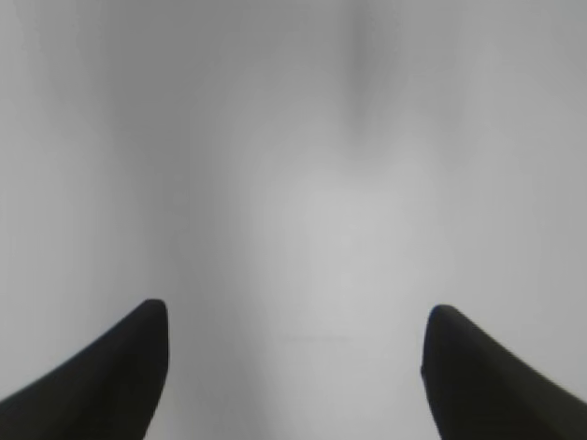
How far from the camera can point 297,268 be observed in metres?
0.227

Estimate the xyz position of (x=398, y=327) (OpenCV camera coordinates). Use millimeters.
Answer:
(53, 54, 236)

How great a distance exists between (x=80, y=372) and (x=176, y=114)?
0.471ft

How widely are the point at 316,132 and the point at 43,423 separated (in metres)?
0.160

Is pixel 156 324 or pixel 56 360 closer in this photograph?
pixel 156 324

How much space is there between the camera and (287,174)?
212 mm

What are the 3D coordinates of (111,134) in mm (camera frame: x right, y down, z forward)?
(-83, -39, 210)

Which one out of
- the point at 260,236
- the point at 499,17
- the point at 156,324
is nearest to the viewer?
the point at 156,324

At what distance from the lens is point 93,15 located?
0.194 m

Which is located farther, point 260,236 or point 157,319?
point 260,236

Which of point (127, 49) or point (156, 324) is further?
point (127, 49)

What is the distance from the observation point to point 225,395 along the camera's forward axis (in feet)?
0.834

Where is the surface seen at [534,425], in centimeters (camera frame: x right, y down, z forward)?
(3.8, 3.2, 7.4)

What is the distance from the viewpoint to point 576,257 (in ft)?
0.721

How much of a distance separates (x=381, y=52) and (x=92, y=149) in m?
0.137

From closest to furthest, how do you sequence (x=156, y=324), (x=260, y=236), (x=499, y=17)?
1. (x=156, y=324)
2. (x=499, y=17)
3. (x=260, y=236)

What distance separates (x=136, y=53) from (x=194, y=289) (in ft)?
0.375

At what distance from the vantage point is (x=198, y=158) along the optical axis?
0.694 feet

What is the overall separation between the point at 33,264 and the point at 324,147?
0.157 m

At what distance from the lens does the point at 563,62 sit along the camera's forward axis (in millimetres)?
192

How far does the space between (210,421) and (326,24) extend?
8.43 inches

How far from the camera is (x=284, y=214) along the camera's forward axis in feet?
0.717

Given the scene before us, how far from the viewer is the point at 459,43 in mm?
191
